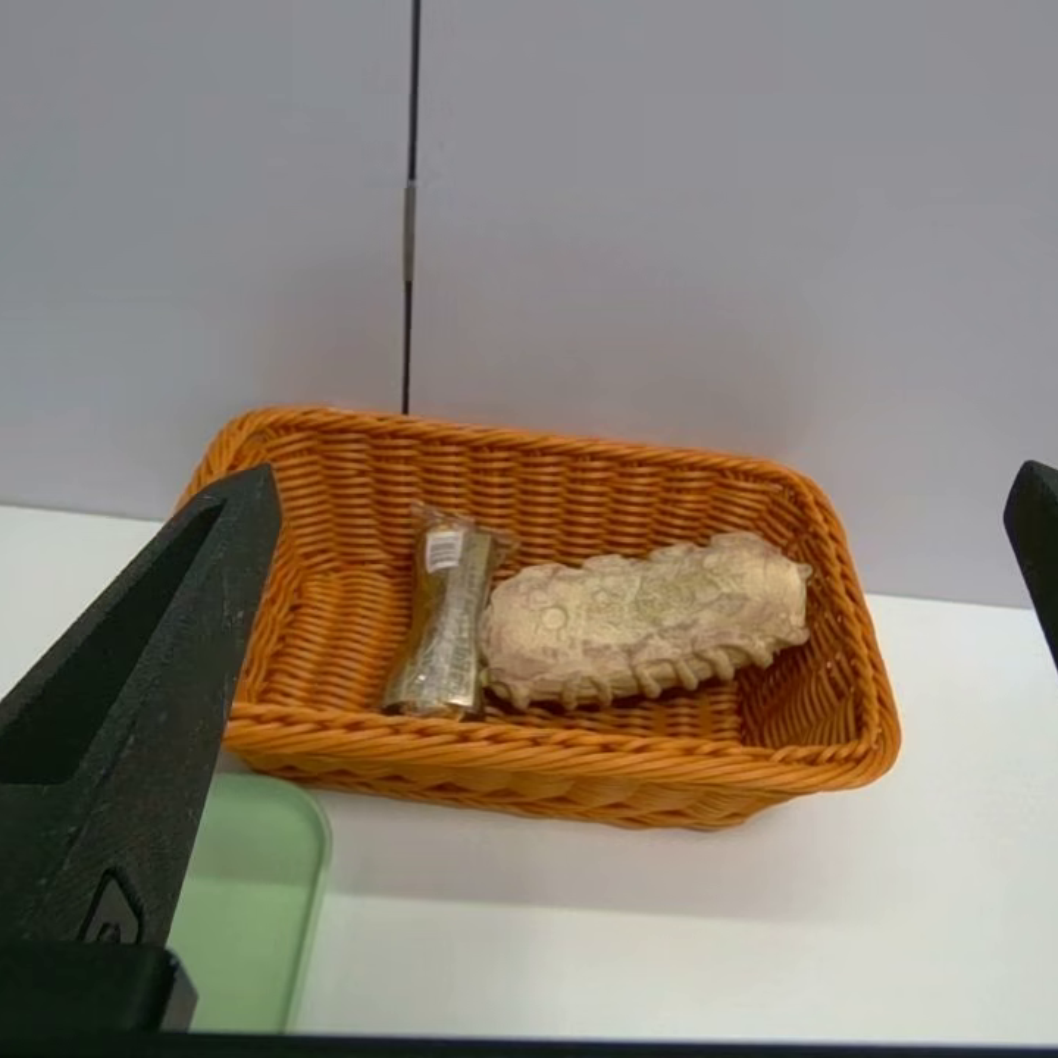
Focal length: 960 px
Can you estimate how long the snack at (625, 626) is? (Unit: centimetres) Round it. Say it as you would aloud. Fourteen centimetres.
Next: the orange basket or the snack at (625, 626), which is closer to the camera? The orange basket.
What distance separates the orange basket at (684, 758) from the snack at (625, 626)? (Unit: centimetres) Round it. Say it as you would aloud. Ten centimetres.
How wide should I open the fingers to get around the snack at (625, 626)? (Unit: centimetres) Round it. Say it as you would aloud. Six centimetres.
